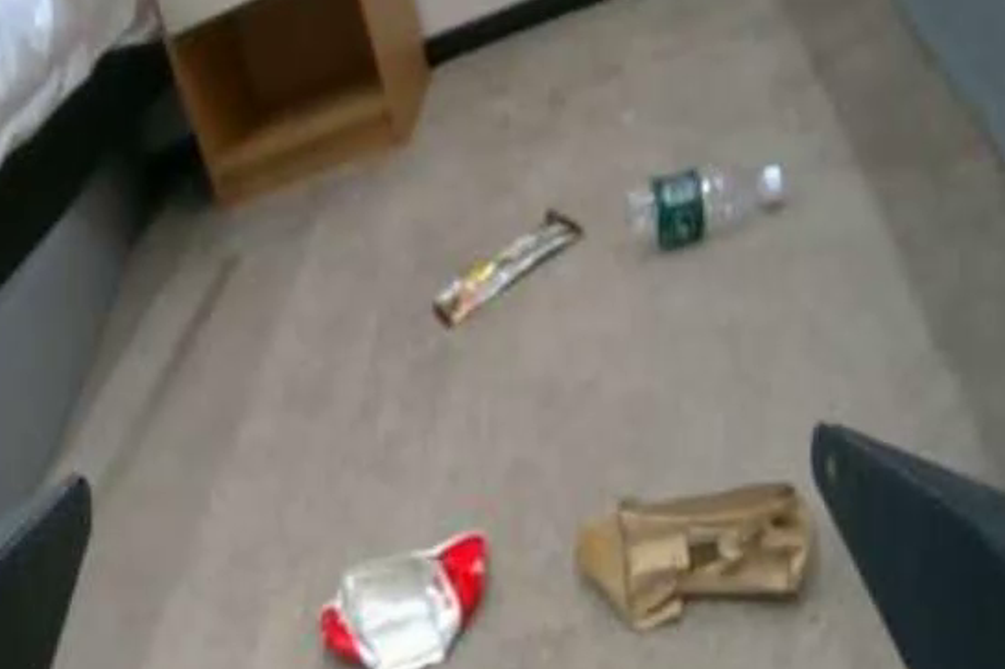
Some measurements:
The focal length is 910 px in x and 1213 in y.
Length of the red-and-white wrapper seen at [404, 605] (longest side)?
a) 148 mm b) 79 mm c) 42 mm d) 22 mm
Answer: a
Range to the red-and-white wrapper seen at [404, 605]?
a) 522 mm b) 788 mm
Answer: b
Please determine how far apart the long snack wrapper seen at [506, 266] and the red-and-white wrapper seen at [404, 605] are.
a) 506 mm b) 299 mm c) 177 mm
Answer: a
